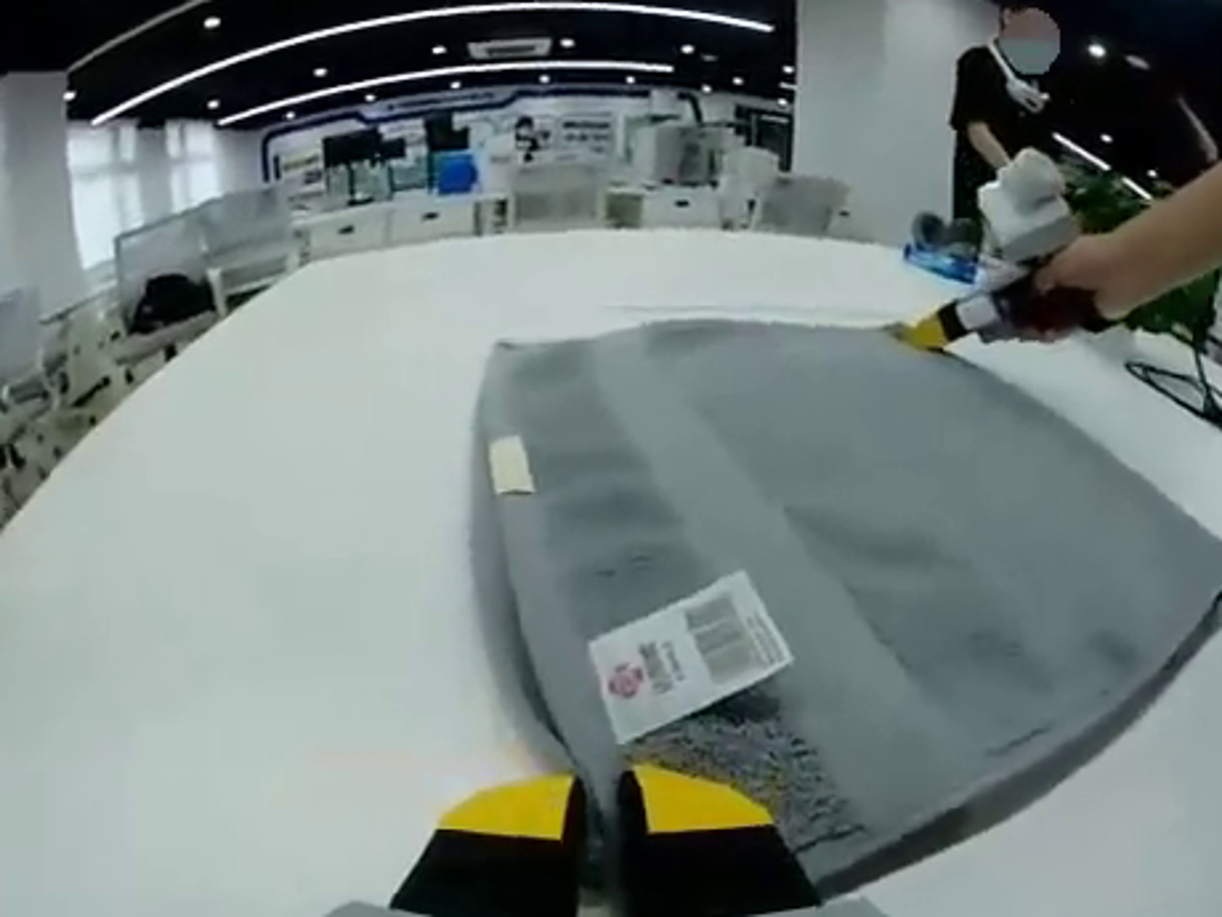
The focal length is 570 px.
Along whichever side is longest, how long is the white barcode label?
(A) 0.103 m
(B) 0.049 m
B
Which is the closer of the two, the small tag or the white table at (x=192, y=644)?
(A) the small tag
(B) the white table
B
